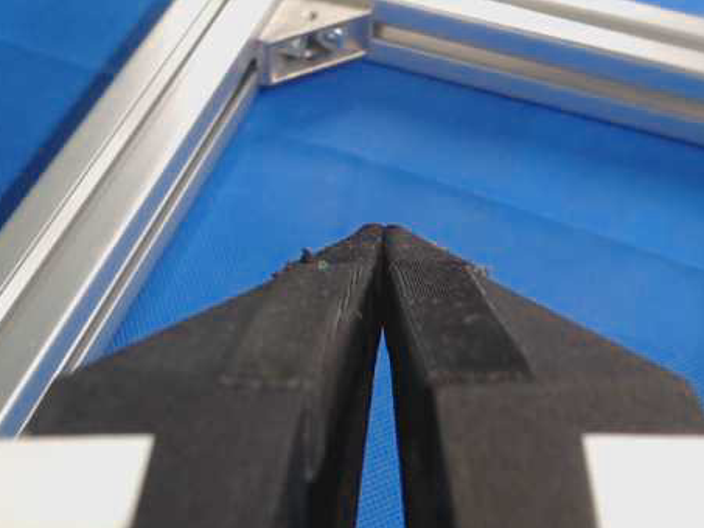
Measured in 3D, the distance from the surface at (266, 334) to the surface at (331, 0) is 27 cm.
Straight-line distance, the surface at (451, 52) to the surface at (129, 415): 28 cm.
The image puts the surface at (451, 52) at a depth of 34 cm.
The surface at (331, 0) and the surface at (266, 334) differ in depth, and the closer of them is the surface at (266, 334).
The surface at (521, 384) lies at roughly 8 cm from the camera.
